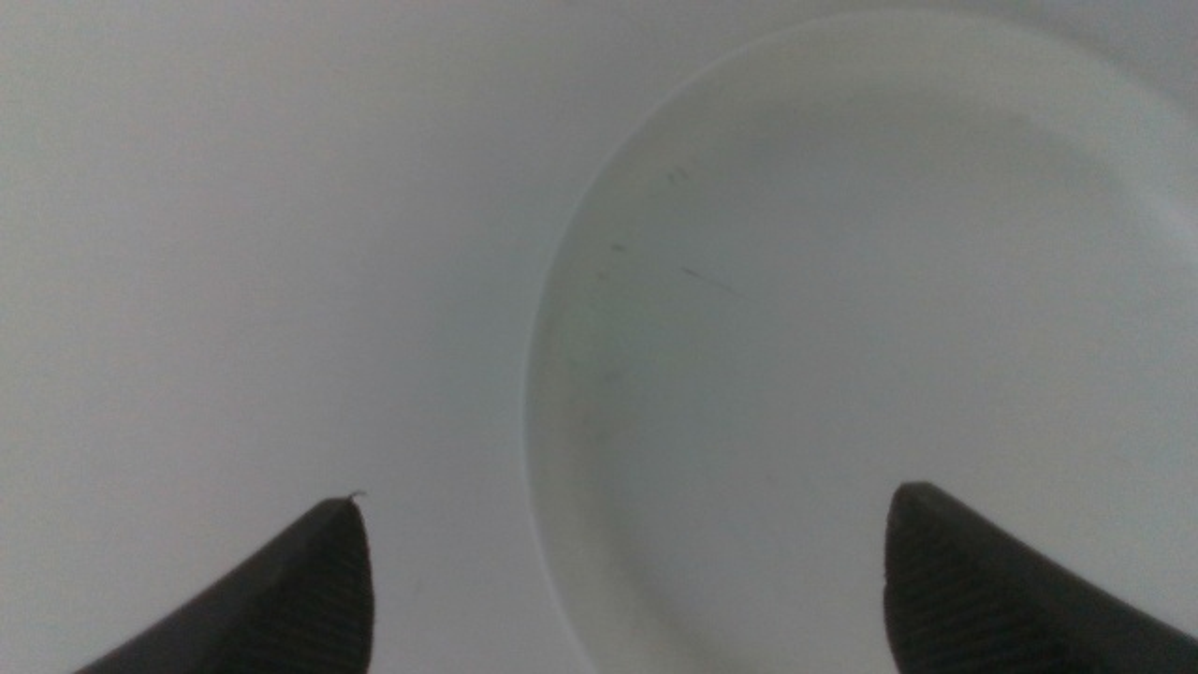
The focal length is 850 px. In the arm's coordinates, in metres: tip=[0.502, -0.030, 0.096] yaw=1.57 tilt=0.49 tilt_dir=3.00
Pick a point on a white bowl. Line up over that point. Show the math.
White bowl: pixel (845, 337)
Spot straight below the gripper: (598, 498)
Error right in the picture ≈ 0.063 m
Error up in the picture ≈ 0.036 m
Picture right, in the arm's axes = (cos(yaw), sin(yaw)) = (cos(1.57), sin(1.57)) = (0.001, 1.000)
Picture up, in the arm's axes = (-sin(yaw), cos(yaw)) = (-1.000, 0.001)
Move = error right × picture right + error up × picture up = 0.063 × (0.001, 1.000) + 0.036 × (-1.000, 0.001) = (-0.036, 0.063) m
Target = tip + move = (0.502, -0.030) + (-0.036, 0.063) = (0.466, 0.033) m
Distance to move = √((-0.036)² + 0.063²) = 0.073 m
Lined up before moving (within 0.02 m)? 0.073 ≥ 0.02, so no
